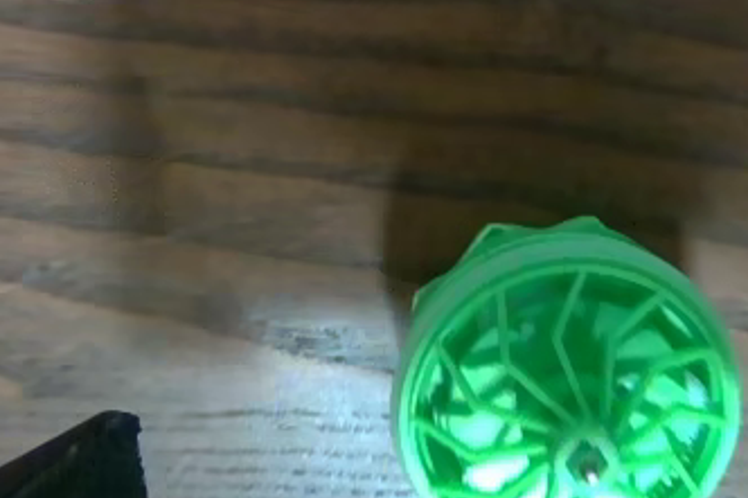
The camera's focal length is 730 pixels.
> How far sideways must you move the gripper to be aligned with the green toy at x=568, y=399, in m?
right by 0.015 m
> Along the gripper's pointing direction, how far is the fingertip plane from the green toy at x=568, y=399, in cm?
0.6 cm
